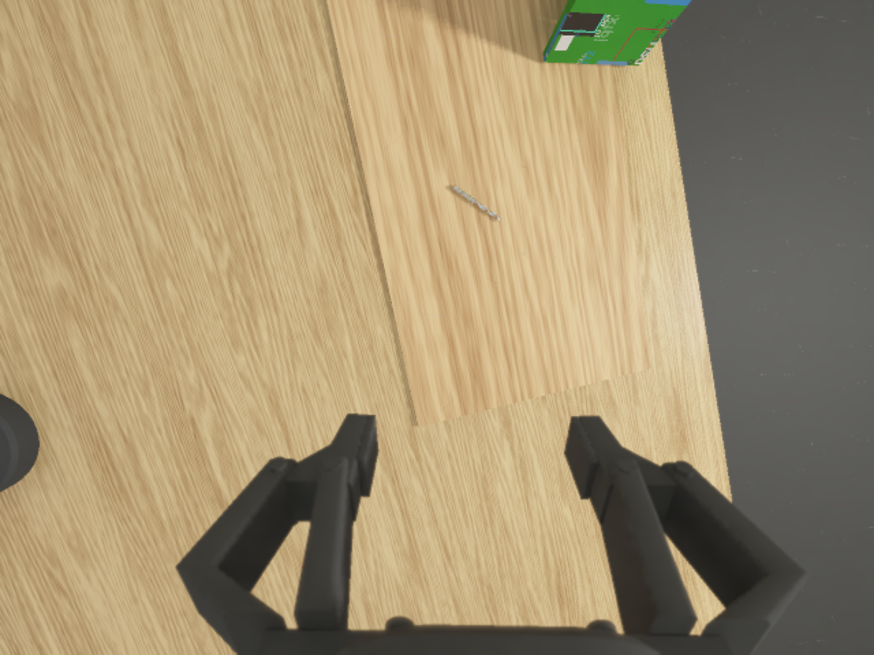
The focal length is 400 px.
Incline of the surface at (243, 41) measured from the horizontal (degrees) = 0°
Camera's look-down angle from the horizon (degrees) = 79°
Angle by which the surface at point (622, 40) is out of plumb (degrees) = 14°
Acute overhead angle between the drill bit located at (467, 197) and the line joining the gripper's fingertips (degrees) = 32°
